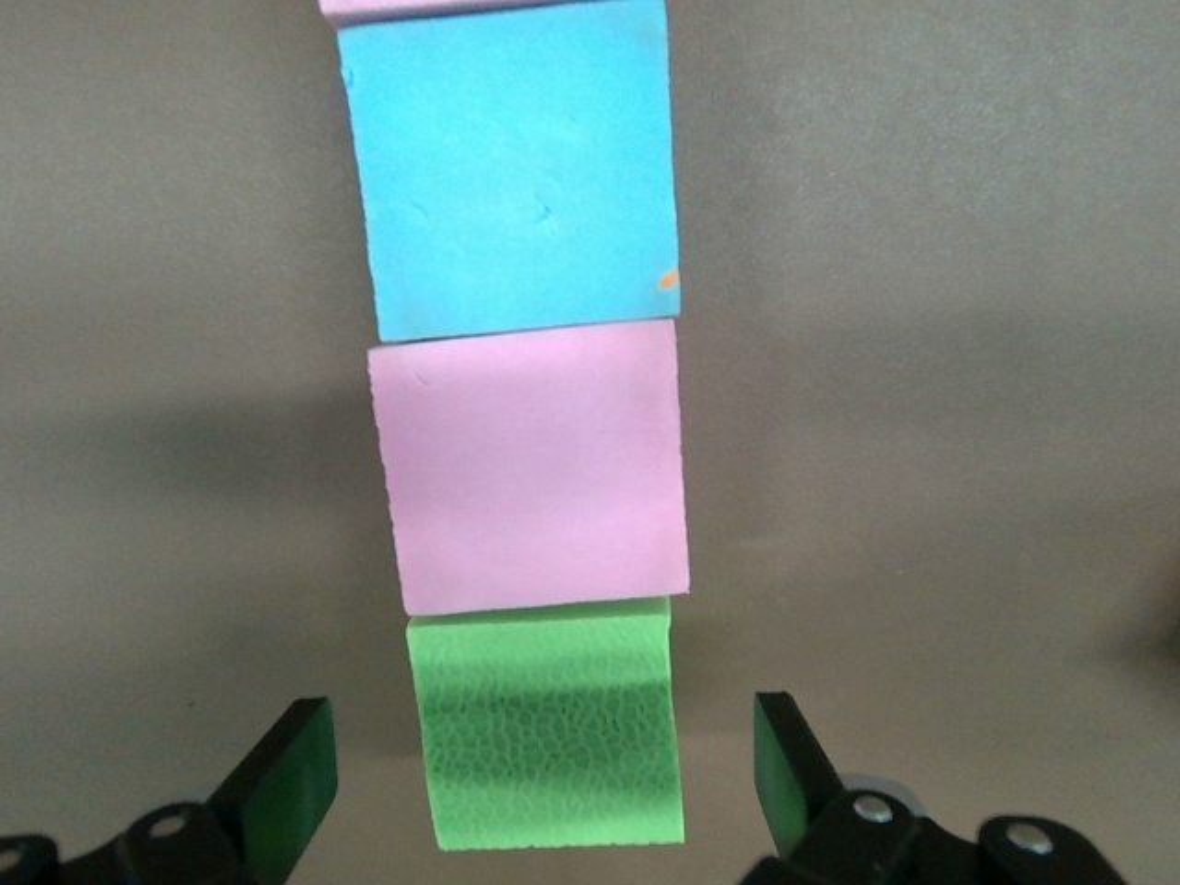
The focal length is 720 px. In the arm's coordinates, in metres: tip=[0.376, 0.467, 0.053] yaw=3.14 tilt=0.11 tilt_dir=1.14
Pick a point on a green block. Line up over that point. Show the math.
Green block: at (542, 701)
Going straight down, the gripper lands at: (547, 705)
Gap right in the picture ≈ -0.001 m
Gap up in the picture ≈ 0.002 m
Picture right, in the arm's axes = (cos(yaw), sin(yaw)) = (cos(3.14), sin(3.14)) = (-1.000, 0.002)
Picture up, in the arm's axes = (-sin(yaw), cos(yaw)) = (-0.002, -1.000)
Move = gap right × picture right + gap up × picture up = -0.001 × (-1.000, 0.002) + 0.002 × (-0.002, -1.000) = (0.001, -0.002) m
New position = tip + move = (0.376, 0.467) + (0.001, -0.002) = (0.377, 0.465) m
Distance to move = √(0.001² + (-0.002)²) = 0.002 m
Already lined up (within 0.02 m)? 0.002 < 0.02, so yes
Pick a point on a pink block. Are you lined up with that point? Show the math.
Pink block: at (530, 443)
Going straight down, the gripper lands at: (547, 705)
Gap right in the picture ≈ -0.001 m
Gap up in the picture ≈ 0.063 m
Picture right, in the arm's axes = (cos(yaw), sin(yaw)) = (cos(3.14), sin(3.14)) = (-1.000, 0.002)
Picture up, in the arm's axes = (-sin(yaw), cos(yaw)) = (-0.002, -1.000)
Move = gap right × picture right + gap up × picture up = -0.001 × (-1.000, 0.002) + 0.063 × (-0.002, -1.000) = (0.001, -0.063) m
New position = tip + move = (0.376, 0.467) + (0.001, -0.063) = (0.377, 0.404) m
Distance to move = √(0.001² + (-0.063)²) = 0.063 m
Lined up (within 0.02 m)? 0.063 ≥ 0.02, so no
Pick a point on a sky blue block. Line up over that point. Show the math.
Sky blue block: at (513, 129)
Going straight down, the gripper lands at: (547, 705)
Gap right in the picture ≈ -0.002 m
Gap up in the picture ≈ 0.123 m
Picture right, in the arm's axes = (cos(yaw), sin(yaw)) = (cos(3.14), sin(3.14)) = (-1.000, 0.002)
Picture up, in the arm's axes = (-sin(yaw), cos(yaw)) = (-0.002, -1.000)
Move = gap right × picture right + gap up × picture up = -0.002 × (-1.000, 0.002) + 0.123 × (-0.002, -1.000) = (0.002, -0.123) m
New position = tip + move = (0.376, 0.467) + (0.002, -0.123) = (0.378, 0.344) m
Distance to move = √(0.002² + (-0.123)²) = 0.123 m
Already lined up (within 0.02 m)? 0.123 ≥ 0.02, so no
